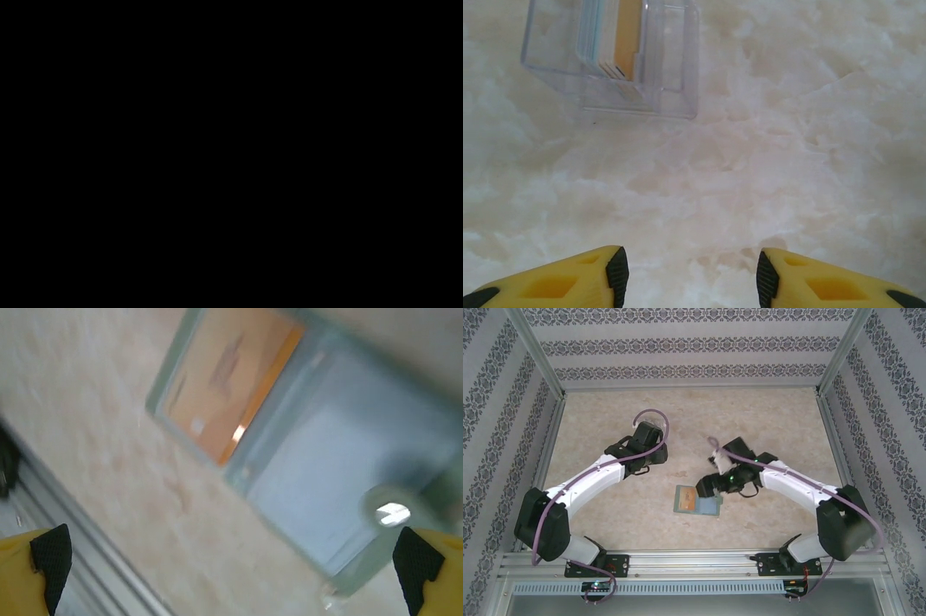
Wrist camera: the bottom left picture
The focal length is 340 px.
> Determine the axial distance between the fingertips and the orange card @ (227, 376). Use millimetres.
114 millimetres
